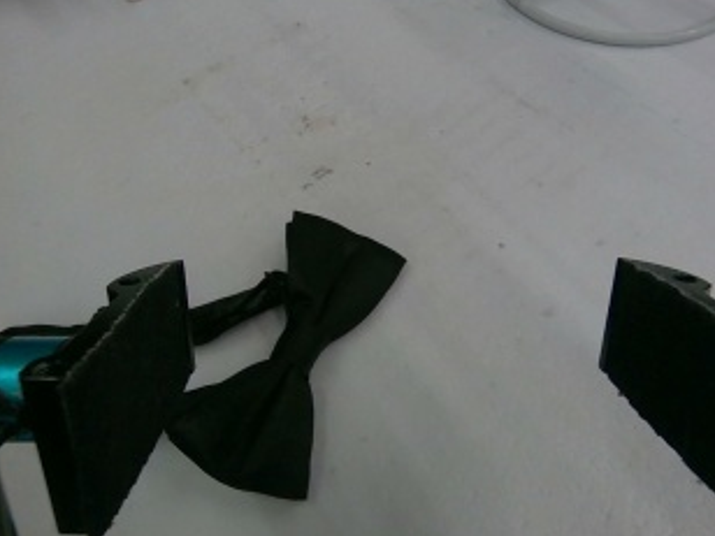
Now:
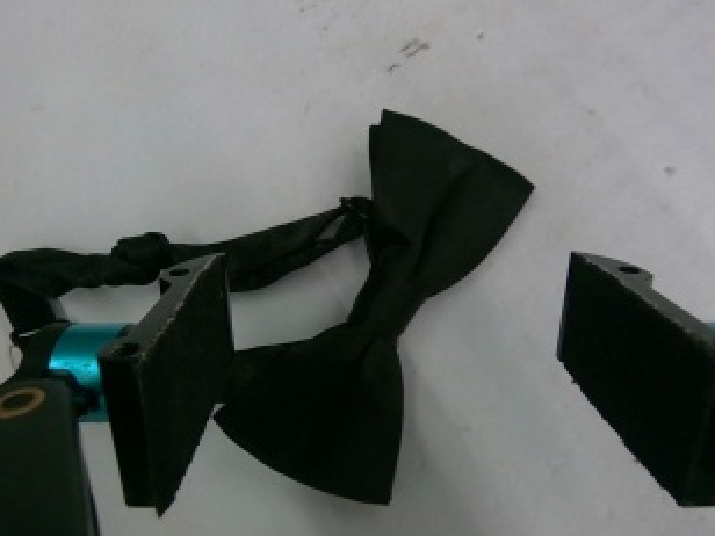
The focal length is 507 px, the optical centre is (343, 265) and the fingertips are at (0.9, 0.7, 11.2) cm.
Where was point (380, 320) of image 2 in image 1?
[293, 352]
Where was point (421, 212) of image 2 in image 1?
[323, 279]
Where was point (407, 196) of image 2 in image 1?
[312, 268]
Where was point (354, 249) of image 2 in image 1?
[276, 313]
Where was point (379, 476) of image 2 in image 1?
[298, 476]
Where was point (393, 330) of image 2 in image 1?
[305, 363]
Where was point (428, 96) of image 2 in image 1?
[331, 204]
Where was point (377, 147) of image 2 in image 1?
[291, 237]
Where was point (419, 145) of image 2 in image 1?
[321, 234]
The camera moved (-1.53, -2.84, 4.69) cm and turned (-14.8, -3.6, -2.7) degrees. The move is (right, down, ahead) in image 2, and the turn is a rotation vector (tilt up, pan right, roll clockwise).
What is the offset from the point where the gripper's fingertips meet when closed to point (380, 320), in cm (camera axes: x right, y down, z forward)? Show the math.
Same point in image 1: (293, 352)
Lens distortion: small
Without the rotation = (293, 352) rotated by (14.8, 3.6, 2.7) degrees = (325, 218)
Parallax in y = 218 - 320 = -102 px
Pixels from centre = 218 - 265 = -47 px
Depth = (focal length × move down - pixels from centre × move ahead) / parallax = (507 × (-2.84) - (-47) × 4.69) / (-102) = (-1439.88 - (-220.43)) / (-102) = -1219.45 / (-102) = 12.0 cm
Right of the camera = (x - centre x) × depth / focal length = (380 - 343) × 12.0 / 507 = 0.9 cm
Down from the camera = (y - centre y) × depth / focal length = (320 - 265) × 12.0 / 507 = 1.3 cm
Offset = (right, down, depth) - fingertips = (0.9, 1.3, 12.0) - (0.9, 0.7, 11.2) = (0.0, 0.6, 0.8) cm
Is that point where the fingertips would close? maybe
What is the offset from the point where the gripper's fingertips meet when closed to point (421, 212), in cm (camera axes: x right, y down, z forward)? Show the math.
Same point in image 1: (323, 279)
Lens distortion: small
Without the rotation = (323, 279) rotated by (14.8, 3.6, 2.7) degrees = (357, 146)
Parallax in y = 146 - 212 = -66 px
Pixels from centre = 146 - 265 = -119 px
Depth = (focal length × move down - pixels from centre × move ahead) / parallax = (507 × (-2.84) - (-119) × 4.69) / (-66) = (-1439.88 - (-558.11)) / (-66) = -881.77 / (-66) = 13.4 cm
Right of the camera = (x - centre x) × depth / focal length = (421 - 343) × 13.4 / 507 = 2.1 cm
Down from the camera = (y - centre y) × depth / focal length = (212 - 265) × 13.4 / 507 = -1.4 cm
Offset = (right, down, depth) - fingertips = (2.1, -1.4, 13.4) - (0.9, 0.7, 11.2) = (1.2, -2.1, 2.2) cm
Is that point where the fingertips would close? no
